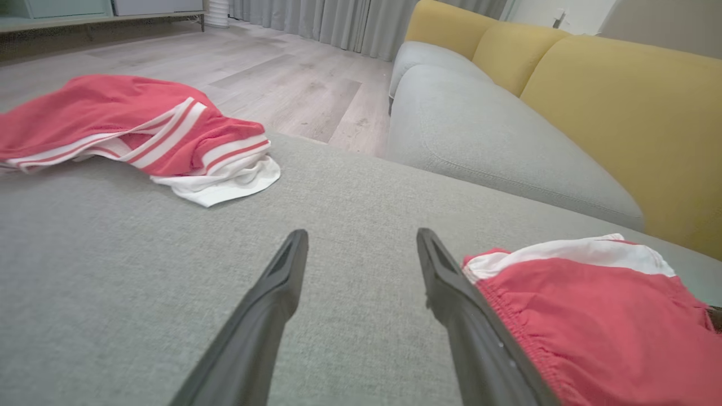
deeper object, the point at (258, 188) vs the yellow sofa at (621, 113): the yellow sofa at (621, 113)
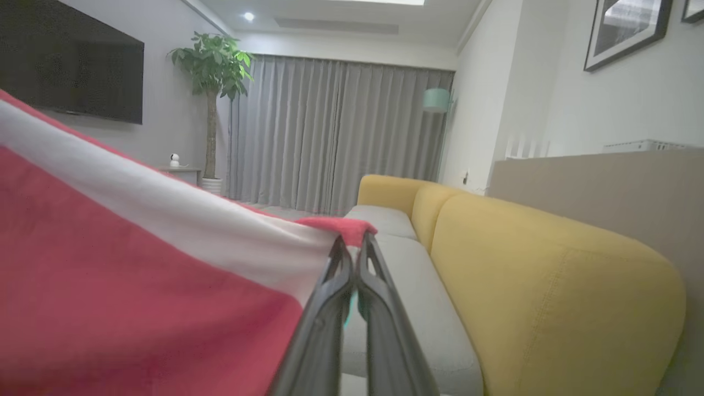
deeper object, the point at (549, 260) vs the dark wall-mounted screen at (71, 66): the dark wall-mounted screen at (71, 66)
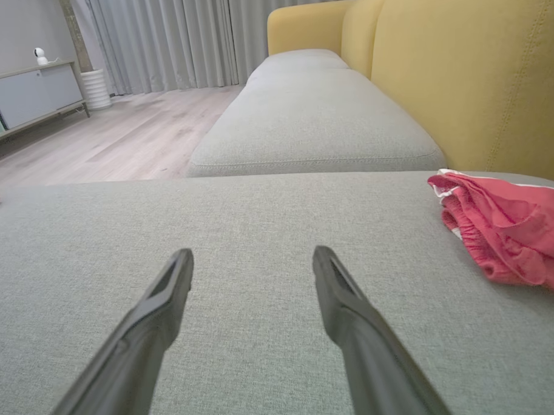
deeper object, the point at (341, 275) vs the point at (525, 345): the point at (525, 345)
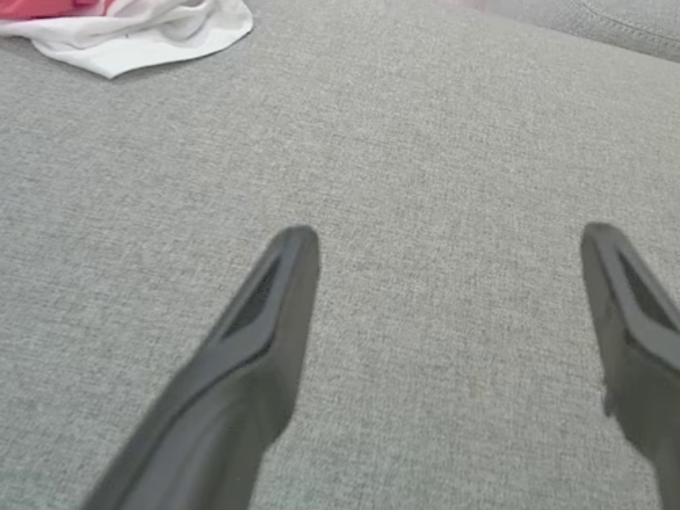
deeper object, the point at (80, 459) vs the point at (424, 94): the point at (424, 94)
